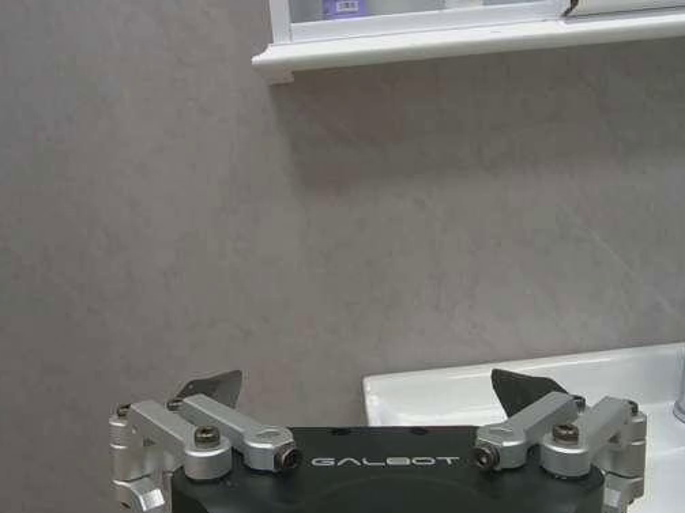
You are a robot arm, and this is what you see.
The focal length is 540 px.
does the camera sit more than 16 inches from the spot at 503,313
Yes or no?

Yes

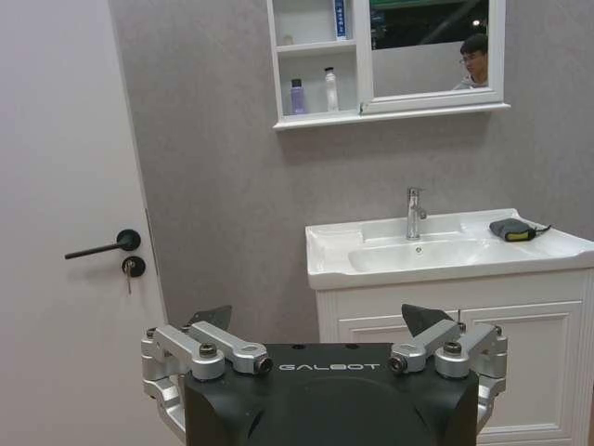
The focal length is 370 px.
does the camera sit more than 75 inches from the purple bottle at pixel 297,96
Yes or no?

No

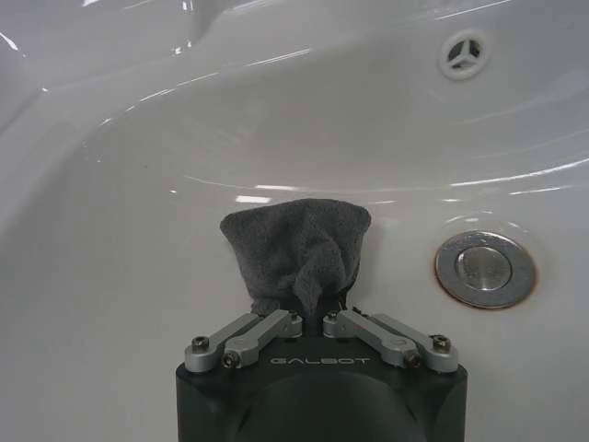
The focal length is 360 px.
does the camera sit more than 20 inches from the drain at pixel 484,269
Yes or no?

No

